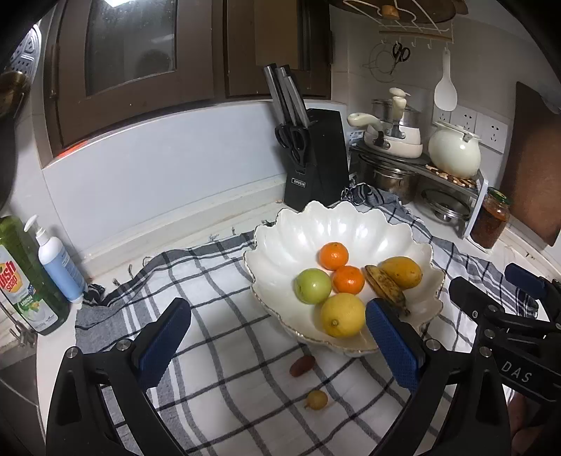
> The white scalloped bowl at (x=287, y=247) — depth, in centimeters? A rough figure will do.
36 cm
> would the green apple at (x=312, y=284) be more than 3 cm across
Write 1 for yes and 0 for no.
1
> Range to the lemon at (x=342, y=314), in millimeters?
213 mm
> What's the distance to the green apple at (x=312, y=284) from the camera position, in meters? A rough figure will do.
0.27 m
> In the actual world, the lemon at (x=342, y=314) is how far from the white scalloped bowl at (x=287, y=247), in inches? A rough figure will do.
7 in
